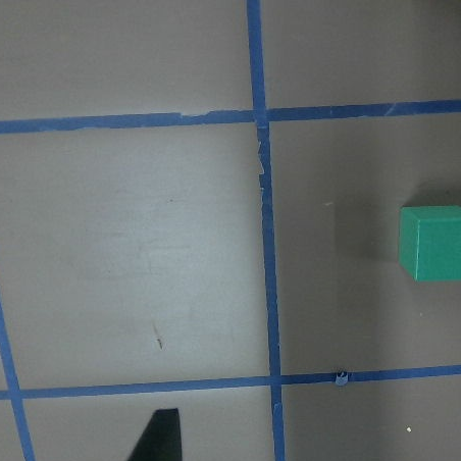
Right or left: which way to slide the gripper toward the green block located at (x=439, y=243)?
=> right
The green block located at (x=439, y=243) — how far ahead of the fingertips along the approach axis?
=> approx. 21.1 cm
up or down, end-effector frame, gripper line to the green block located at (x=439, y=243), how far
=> 3.8 cm up
